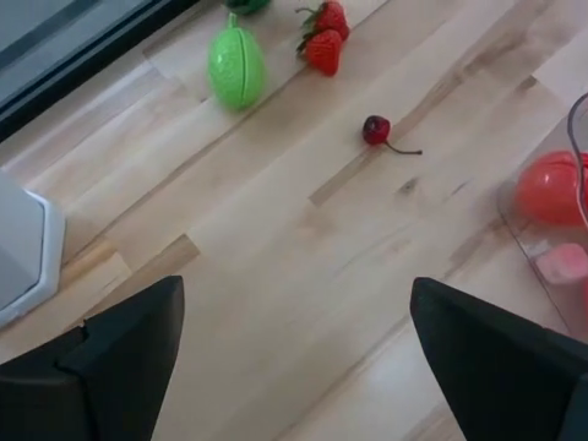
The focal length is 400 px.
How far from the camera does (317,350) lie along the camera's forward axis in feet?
0.967

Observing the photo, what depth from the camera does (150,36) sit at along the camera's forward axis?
37.7 cm

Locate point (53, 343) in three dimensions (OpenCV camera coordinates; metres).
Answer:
(-0.041, 0.021, 0.064)

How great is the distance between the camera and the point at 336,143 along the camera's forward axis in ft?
1.129

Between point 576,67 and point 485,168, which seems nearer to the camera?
point 485,168

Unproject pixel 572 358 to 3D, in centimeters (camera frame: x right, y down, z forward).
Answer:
(4.5, 2.2, 6.7)

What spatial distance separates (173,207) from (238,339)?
0.121 meters

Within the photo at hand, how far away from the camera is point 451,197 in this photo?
33.1 cm

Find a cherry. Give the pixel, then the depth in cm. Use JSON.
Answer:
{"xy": [376, 128], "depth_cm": 32.9}

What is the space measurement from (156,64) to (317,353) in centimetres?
29.7

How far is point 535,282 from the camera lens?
0.311 metres

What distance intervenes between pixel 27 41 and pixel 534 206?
70.72 inches

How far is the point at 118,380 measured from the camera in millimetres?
66

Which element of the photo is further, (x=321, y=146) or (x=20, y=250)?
(x=321, y=146)

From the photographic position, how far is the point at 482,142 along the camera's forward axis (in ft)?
1.133

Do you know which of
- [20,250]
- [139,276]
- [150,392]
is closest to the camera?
[150,392]

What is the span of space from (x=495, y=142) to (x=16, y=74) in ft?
5.477

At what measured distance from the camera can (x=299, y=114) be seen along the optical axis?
1.156ft
